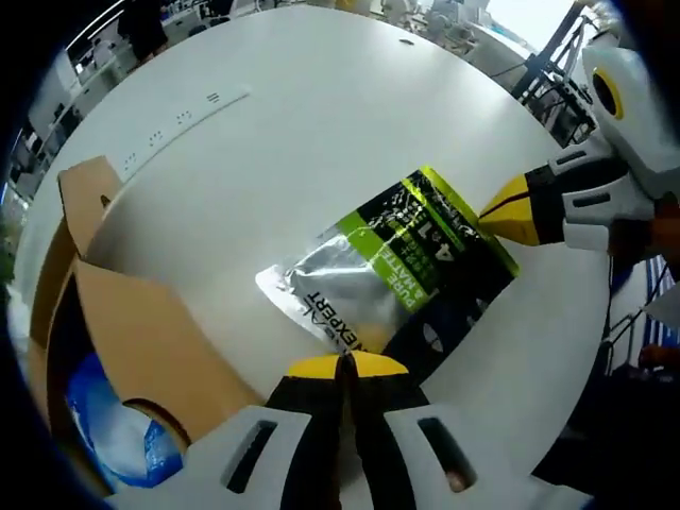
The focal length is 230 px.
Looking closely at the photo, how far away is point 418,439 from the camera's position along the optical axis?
44mm

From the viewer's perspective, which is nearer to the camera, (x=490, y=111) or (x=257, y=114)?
(x=257, y=114)

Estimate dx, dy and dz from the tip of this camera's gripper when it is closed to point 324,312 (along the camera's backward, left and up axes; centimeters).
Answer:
(-0.6, 1.2, 1.5)

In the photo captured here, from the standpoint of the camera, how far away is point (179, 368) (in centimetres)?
10.7

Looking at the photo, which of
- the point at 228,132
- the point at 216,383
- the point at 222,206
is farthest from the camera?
the point at 228,132

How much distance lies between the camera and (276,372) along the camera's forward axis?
0.118m

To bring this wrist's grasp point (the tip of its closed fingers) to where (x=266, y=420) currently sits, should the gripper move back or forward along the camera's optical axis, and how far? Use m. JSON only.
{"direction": "back", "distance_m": 0.074}

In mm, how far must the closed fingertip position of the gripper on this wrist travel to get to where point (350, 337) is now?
5

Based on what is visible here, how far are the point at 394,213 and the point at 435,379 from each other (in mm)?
120

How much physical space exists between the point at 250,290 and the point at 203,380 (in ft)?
0.242

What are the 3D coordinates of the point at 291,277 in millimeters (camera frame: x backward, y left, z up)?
(-135, 35, -15)

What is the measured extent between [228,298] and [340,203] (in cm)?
9.9

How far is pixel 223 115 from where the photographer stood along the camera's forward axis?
0.173 meters

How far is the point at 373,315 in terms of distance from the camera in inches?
5.21

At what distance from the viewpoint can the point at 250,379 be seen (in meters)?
0.114

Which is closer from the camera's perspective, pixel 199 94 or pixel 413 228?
pixel 413 228

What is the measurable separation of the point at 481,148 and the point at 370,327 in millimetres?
221

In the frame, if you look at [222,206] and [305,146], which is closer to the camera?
[222,206]

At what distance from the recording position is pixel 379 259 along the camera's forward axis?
0.466ft

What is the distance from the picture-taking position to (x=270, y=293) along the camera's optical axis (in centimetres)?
13.1

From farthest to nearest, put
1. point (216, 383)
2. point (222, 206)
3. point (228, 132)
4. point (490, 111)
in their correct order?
point (490, 111), point (228, 132), point (222, 206), point (216, 383)

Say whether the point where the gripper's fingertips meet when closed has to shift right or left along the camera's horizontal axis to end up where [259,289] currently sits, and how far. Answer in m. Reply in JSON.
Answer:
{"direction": "left", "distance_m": 0.053}

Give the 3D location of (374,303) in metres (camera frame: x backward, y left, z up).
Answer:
(-0.134, -0.016, -0.031)

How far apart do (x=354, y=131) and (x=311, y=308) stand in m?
0.152

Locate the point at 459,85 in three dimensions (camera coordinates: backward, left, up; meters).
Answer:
(-0.244, -0.173, 0.261)

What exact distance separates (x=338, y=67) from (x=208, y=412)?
0.377 metres

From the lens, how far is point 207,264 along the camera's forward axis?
132 millimetres
